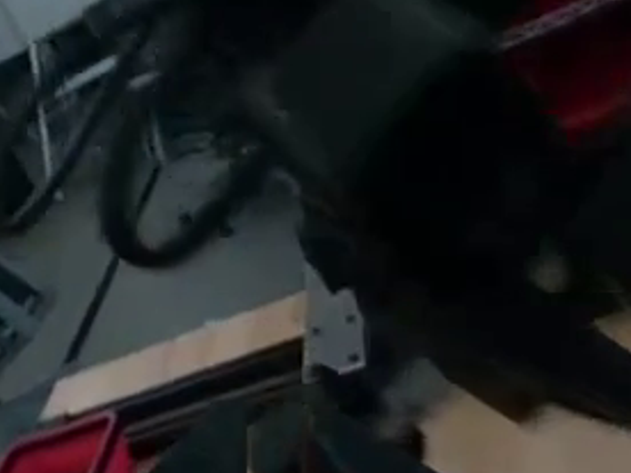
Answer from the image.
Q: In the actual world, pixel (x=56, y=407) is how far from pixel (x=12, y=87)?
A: 4.39 metres
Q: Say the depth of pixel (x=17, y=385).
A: 2.37 metres
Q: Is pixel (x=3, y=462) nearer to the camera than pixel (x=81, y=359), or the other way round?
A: pixel (x=3, y=462)
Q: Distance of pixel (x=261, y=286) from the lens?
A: 2.52 metres
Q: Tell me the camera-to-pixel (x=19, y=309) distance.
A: 1.92 metres
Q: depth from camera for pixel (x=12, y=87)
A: 4.62 metres
